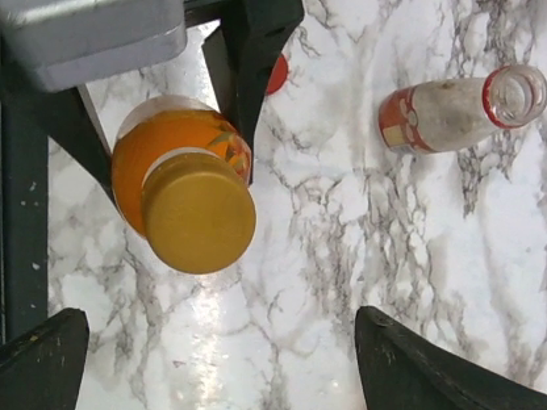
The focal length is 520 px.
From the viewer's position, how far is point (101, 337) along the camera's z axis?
420 mm

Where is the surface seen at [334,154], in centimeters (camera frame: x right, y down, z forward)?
(5.3, -4.4, 46.3)

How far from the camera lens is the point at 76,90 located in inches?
7.42

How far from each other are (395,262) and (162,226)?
0.351m

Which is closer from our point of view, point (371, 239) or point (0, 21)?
point (0, 21)

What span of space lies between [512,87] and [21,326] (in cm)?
40.4

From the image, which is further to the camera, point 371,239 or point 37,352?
point 371,239

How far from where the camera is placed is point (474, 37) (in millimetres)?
490

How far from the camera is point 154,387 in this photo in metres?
0.435

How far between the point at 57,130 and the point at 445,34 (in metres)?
0.388

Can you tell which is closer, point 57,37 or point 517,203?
point 57,37

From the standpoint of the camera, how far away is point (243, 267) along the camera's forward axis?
449mm

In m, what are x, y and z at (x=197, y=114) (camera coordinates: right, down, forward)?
(-0.031, -0.037, 0.216)

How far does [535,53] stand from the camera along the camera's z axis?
509 mm

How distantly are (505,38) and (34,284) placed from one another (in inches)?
18.54

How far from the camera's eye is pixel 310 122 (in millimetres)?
455

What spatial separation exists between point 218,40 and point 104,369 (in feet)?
1.035

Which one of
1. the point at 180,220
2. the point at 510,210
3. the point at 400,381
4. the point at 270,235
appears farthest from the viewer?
the point at 510,210

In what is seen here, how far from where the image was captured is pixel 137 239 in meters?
0.423

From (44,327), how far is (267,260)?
33.9 centimetres

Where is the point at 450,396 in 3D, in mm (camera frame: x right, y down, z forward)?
(28, 30, 81)

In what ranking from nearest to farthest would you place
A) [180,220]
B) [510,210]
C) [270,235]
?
[180,220], [270,235], [510,210]

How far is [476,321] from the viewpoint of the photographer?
51.7 centimetres
